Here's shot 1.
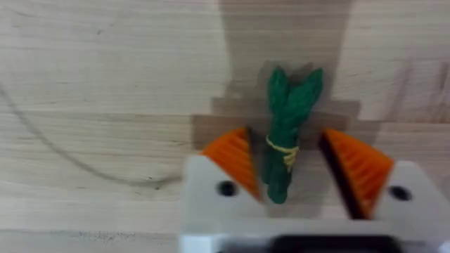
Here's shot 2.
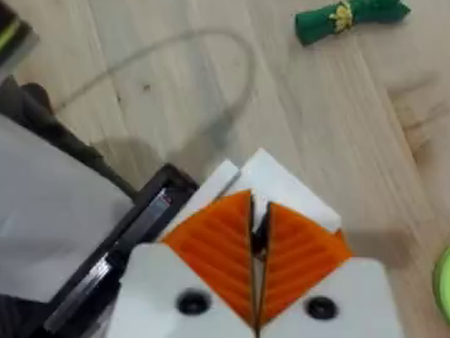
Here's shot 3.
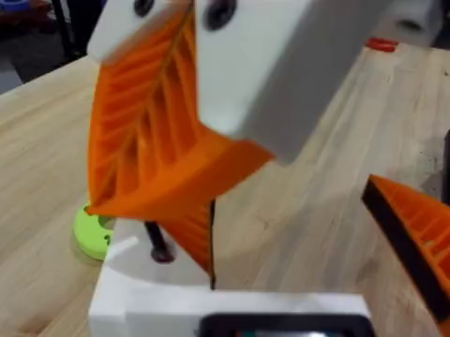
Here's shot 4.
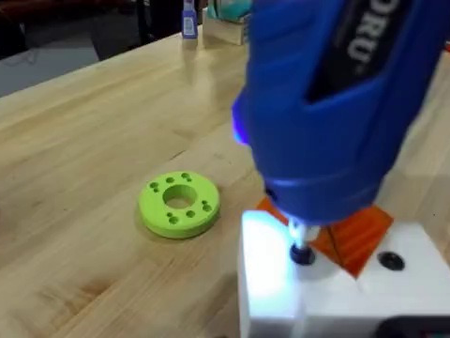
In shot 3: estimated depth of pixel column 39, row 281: 32.0 cm.
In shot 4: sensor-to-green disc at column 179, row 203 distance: 39.3 cm.
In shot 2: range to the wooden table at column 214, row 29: 42.4 cm.
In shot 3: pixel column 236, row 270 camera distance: 34.2 cm.
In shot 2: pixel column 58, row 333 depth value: 21.1 cm.
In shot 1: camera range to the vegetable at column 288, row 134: 17.2 cm.
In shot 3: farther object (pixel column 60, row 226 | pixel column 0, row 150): Pixel column 0, row 150.
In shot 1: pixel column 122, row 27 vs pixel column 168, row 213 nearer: Pixel column 122, row 27.
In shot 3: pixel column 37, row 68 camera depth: 247.5 cm.
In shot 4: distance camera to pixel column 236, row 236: 36.4 cm.
